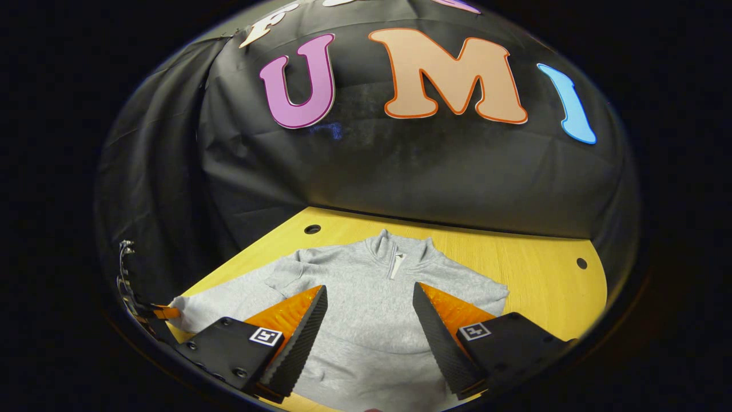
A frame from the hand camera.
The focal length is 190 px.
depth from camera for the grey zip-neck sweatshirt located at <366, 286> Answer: 12.5 inches
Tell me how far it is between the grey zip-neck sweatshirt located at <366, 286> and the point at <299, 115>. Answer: 20.0 inches
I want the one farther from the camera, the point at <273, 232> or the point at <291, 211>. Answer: the point at <291, 211>
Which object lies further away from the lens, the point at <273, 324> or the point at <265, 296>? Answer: the point at <265, 296>
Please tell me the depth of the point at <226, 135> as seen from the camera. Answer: 18.0 inches
